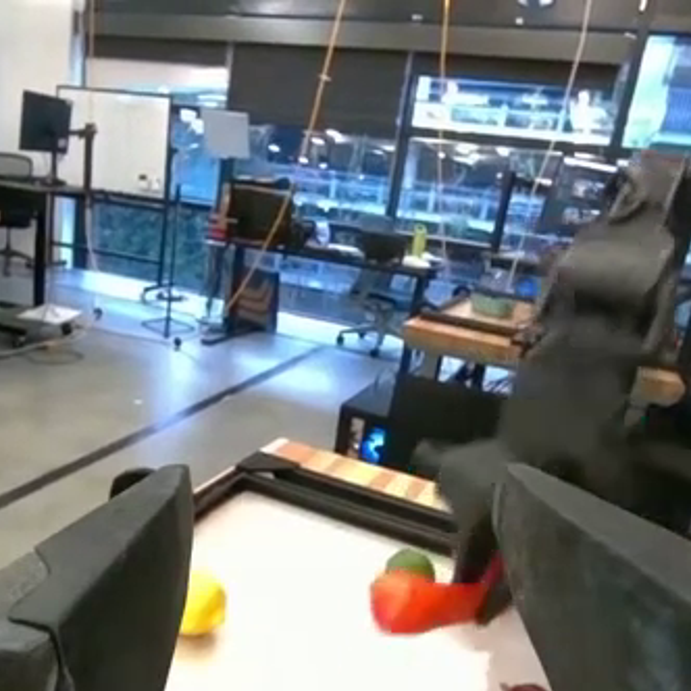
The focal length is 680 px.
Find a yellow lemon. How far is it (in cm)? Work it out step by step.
Pixel: (207, 600)
Edge pixels: (199, 636), (211, 575)
Apparent size = √((211 − 199)² + (636 − 575)²) = 62 px
Physical size ≈ 4.7 cm
Depth = focal length × physical size / apparent size = 680 × 4.7 / 62 = 51.5 cm
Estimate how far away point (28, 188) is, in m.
3.866
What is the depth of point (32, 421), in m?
3.123
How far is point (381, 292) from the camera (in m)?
4.903
